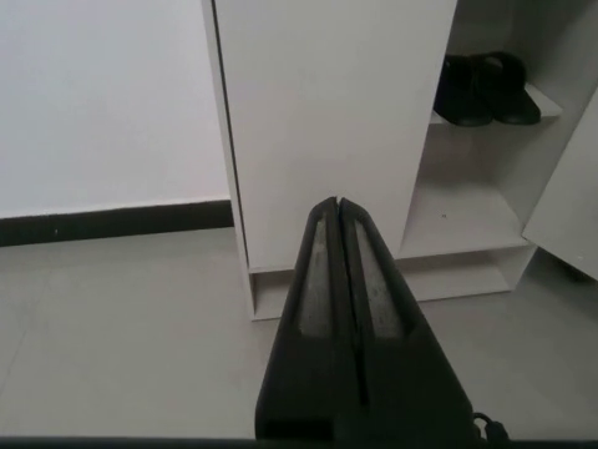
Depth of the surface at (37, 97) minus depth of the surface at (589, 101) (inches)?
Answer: 6 inches
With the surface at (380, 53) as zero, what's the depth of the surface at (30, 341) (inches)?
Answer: 11 inches
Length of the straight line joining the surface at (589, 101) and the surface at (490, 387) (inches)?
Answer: 17 inches
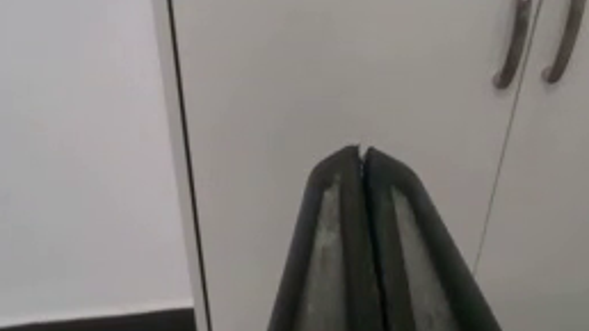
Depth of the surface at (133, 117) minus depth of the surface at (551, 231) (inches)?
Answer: 7 inches
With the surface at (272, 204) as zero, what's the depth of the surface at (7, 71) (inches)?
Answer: 9 inches
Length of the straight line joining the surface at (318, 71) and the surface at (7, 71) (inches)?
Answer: 17 inches
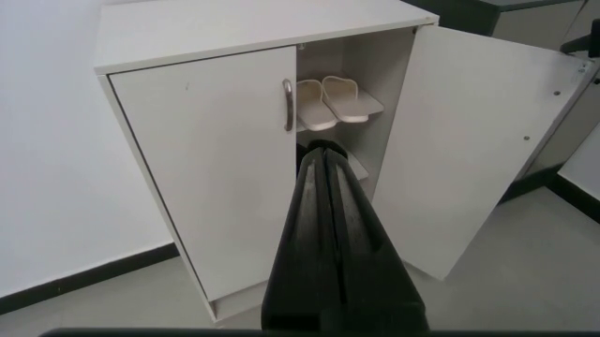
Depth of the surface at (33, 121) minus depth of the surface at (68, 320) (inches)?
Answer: -10 inches
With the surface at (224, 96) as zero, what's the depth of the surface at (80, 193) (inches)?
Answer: 12 inches
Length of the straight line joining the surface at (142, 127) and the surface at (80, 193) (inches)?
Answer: 19 inches
